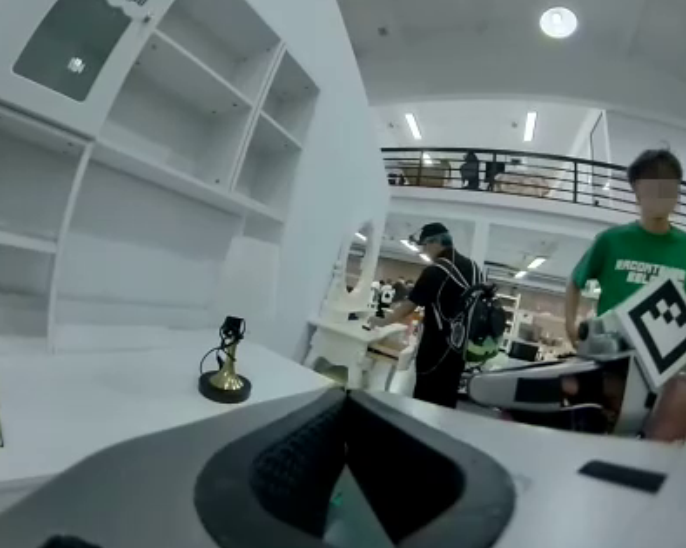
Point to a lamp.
(225, 369)
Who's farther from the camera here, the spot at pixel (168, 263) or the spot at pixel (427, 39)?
The spot at pixel (427, 39).
